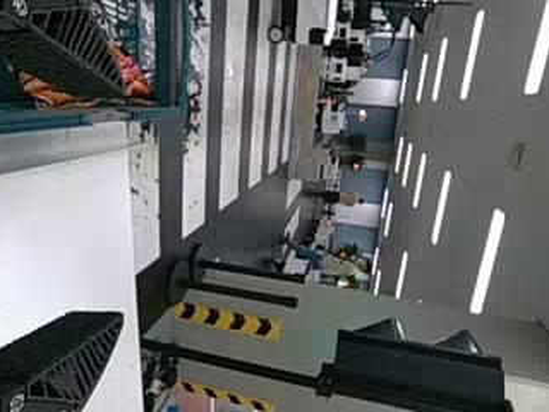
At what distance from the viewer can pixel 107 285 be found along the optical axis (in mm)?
632

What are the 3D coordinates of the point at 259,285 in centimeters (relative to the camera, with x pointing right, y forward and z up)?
(-13.2, 329.5, -70.7)

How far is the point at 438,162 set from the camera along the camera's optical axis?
699.3 cm

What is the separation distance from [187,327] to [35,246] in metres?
2.416

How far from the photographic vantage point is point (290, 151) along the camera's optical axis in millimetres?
6747

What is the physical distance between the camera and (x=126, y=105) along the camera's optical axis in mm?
428

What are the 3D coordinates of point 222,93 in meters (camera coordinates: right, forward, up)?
(-0.434, 3.050, 0.927)

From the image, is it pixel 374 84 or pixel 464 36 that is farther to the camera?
pixel 374 84

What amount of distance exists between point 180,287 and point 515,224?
3107 millimetres

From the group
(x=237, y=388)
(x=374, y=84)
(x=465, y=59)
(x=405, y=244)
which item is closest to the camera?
(x=237, y=388)

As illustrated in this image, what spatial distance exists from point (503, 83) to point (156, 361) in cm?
461.8

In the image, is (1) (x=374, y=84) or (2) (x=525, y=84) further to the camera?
(1) (x=374, y=84)

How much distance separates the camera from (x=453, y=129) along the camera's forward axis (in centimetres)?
622.5

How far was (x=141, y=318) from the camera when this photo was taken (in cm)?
227.1

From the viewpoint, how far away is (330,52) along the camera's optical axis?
8.705 metres

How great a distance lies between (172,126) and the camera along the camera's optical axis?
233.2 centimetres

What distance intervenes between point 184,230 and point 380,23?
980.9 centimetres

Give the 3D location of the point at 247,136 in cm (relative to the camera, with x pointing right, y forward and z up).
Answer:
(-28.5, 393.1, 73.5)

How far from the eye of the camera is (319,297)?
119.91 inches

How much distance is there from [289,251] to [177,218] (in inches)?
224.11

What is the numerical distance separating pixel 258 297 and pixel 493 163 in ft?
10.994

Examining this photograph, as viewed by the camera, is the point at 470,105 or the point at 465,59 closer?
the point at 470,105

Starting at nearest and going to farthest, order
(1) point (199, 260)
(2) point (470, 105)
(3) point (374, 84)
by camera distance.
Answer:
(1) point (199, 260), (2) point (470, 105), (3) point (374, 84)
